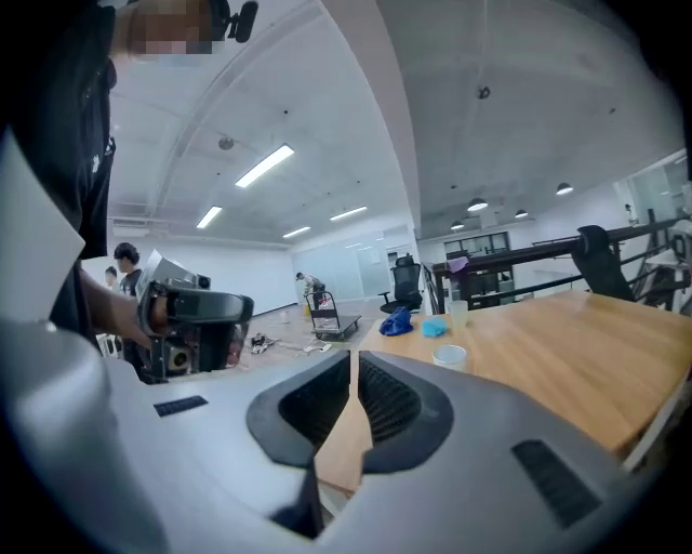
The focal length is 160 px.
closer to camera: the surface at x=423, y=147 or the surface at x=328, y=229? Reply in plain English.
Of the two, the surface at x=423, y=147 and the surface at x=328, y=229, the one nearest the camera is the surface at x=423, y=147.
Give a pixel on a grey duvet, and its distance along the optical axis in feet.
The camera can't see the grey duvet from here.
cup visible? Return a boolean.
true
